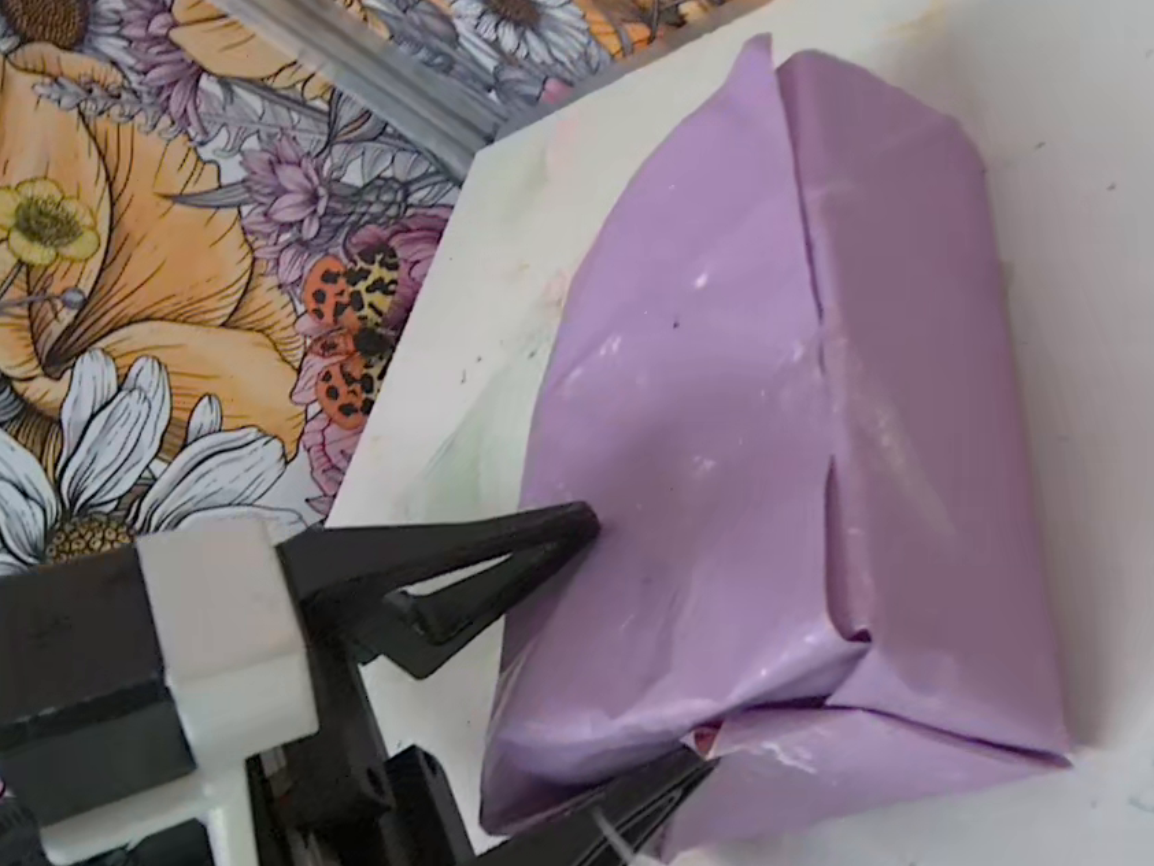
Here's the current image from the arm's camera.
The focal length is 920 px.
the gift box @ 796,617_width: 0.15 meters
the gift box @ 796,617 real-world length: 0.21 meters
